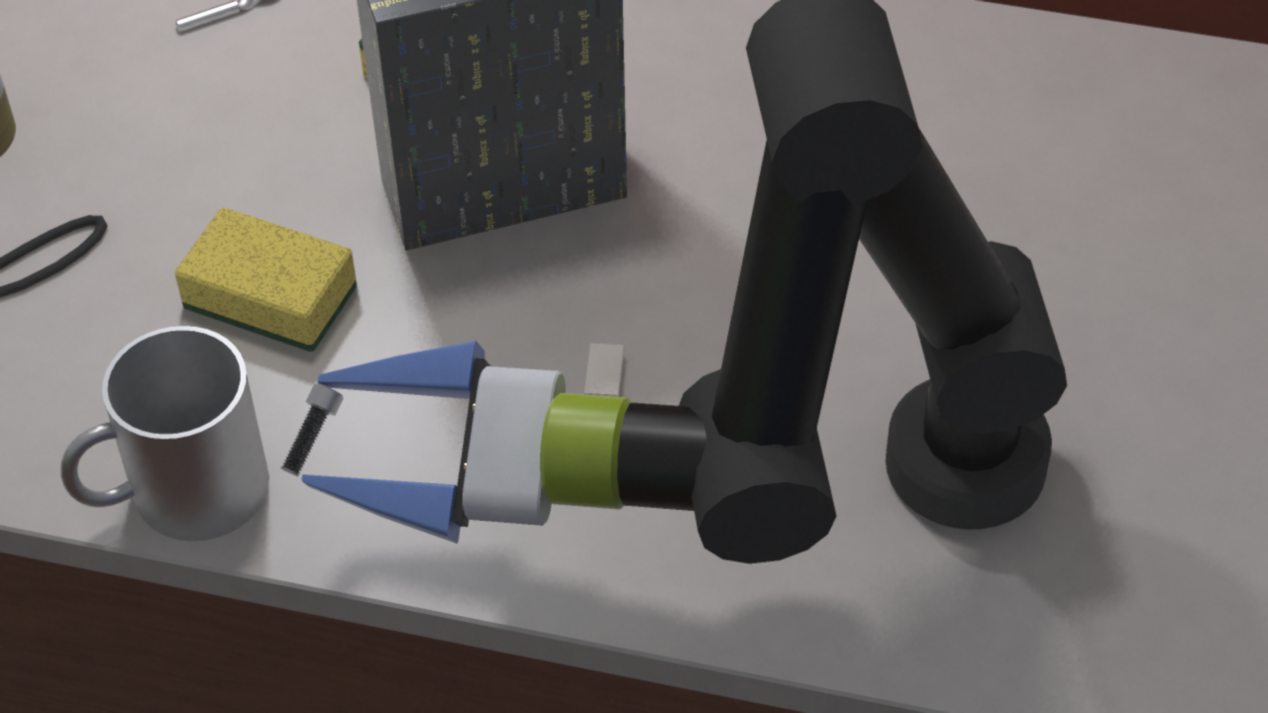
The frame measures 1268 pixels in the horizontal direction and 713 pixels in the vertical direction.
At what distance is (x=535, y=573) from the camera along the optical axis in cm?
141.9

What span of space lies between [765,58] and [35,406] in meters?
0.57

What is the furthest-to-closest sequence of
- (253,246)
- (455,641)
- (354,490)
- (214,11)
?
1. (214,11)
2. (253,246)
3. (455,641)
4. (354,490)

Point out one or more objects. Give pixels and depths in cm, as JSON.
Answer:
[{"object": "sponge", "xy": [266, 278], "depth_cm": 151.7}, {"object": "bolt", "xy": [313, 423], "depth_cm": 134.7}]

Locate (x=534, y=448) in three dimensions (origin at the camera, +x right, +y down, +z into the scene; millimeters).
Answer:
(-54, 50, 1307)

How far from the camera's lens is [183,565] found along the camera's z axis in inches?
56.21

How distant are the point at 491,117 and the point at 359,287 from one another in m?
0.15

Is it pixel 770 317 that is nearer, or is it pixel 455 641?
pixel 770 317

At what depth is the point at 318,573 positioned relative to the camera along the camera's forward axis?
1.42 metres

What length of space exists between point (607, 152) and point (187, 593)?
96.8 centimetres

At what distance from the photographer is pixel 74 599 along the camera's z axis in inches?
92.67

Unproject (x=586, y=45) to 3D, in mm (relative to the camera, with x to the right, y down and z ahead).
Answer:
(-29, -193, 1486)

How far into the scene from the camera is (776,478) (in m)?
1.25

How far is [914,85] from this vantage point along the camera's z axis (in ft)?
5.48

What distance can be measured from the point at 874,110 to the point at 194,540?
0.53 m

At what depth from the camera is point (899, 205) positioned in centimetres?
122.5

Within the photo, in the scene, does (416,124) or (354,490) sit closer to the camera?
(354,490)

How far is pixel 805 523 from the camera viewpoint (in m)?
1.28
